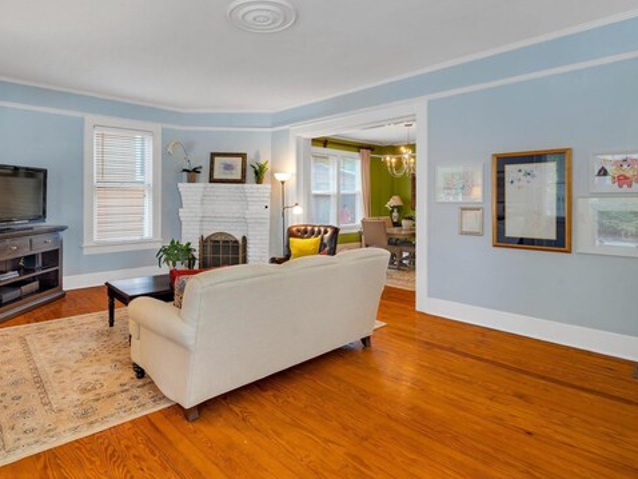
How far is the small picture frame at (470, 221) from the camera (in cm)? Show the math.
Endpoints: (470, 206), (470, 235)
Actual span ≈ 29.3 cm
Apparent span = 235 - 206 = 29 px
Focal length ≈ 400 px
Distance = focal length × actual span / apparent span = 400 × 29.3 / 29 = 404.1 cm
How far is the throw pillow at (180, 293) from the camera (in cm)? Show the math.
Endpoints: (185, 274), (176, 307)
Actual span ≈ 20.2 cm
Apparent span = √((185 - 176)² + (307 - 274)²) = 34 px
Distance = focal length × actual span / apparent span = 400 × 20.2 / 34 = 237.6 cm
